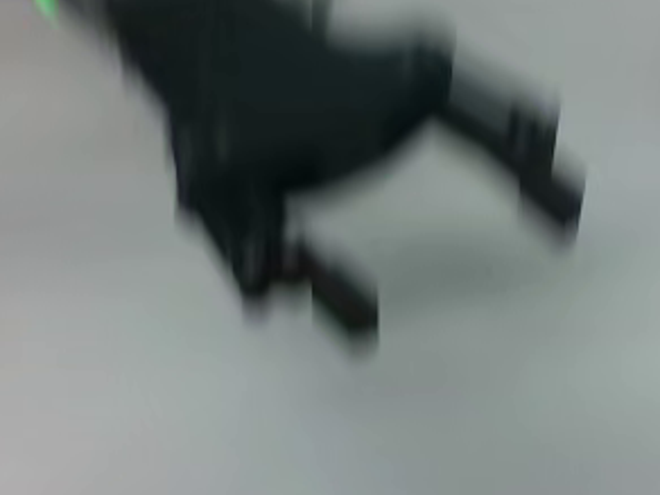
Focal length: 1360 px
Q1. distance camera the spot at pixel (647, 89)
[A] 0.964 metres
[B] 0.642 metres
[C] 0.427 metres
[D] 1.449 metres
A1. [B] 0.642 metres

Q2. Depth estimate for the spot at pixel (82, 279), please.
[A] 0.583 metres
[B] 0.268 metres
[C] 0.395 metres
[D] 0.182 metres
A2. [A] 0.583 metres

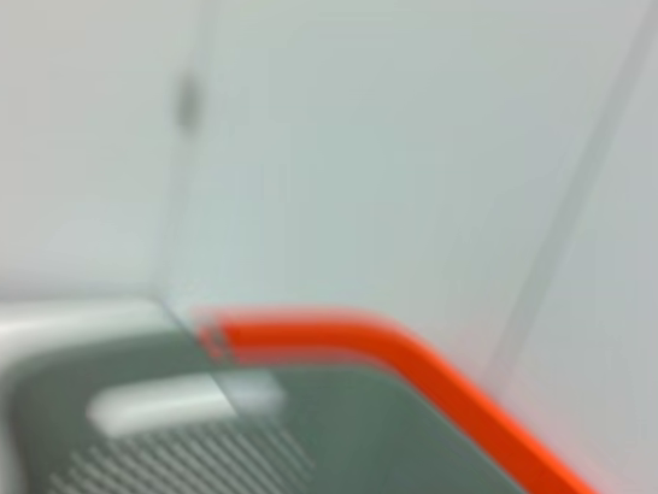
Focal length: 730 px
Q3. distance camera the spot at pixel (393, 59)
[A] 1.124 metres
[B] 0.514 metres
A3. [B] 0.514 metres

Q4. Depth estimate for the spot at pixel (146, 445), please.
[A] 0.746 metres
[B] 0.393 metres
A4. [B] 0.393 metres

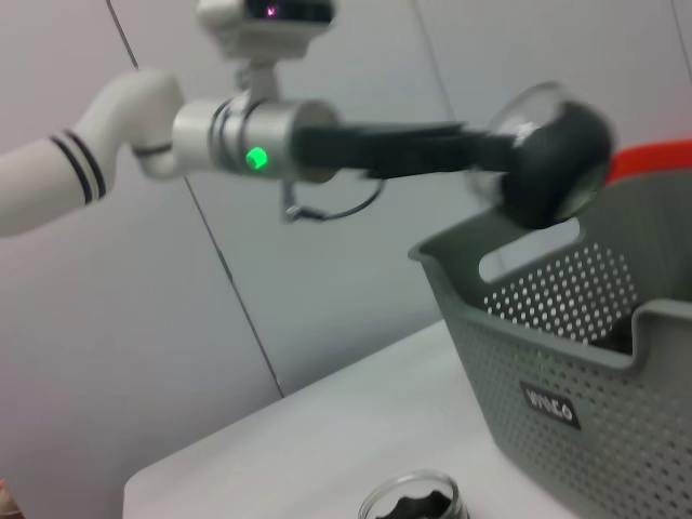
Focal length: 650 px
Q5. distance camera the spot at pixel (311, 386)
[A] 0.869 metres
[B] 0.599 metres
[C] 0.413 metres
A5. [A] 0.869 metres

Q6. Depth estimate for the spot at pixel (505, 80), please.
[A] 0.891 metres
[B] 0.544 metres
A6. [A] 0.891 metres

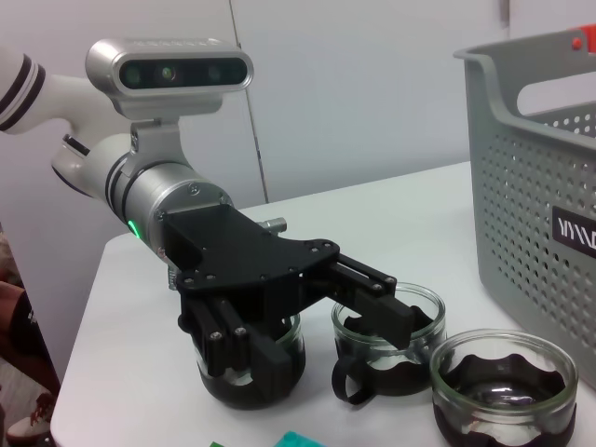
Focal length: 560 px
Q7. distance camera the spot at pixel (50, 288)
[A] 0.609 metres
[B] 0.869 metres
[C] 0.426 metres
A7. [B] 0.869 metres

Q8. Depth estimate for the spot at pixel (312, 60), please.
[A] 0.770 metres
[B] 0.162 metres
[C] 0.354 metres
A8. [A] 0.770 metres

